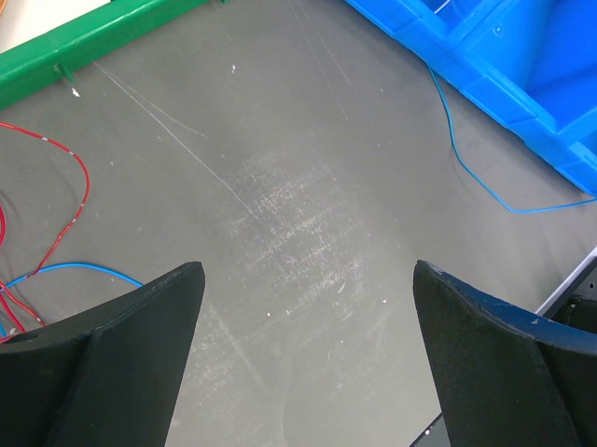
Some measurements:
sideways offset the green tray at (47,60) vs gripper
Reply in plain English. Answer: For the green tray: 13.5 cm to the left.
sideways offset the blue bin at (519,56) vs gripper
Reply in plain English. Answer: For the blue bin: 24.2 cm to the right.
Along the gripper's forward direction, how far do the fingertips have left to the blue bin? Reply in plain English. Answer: Close to 33.2 cm.
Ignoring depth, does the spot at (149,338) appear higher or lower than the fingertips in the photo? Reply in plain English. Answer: In the photo, the spot at (149,338) appears lower than the fingertips.
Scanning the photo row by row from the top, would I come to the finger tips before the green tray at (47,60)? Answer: No.
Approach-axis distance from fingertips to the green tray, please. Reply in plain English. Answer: Approximately 10.3 cm.
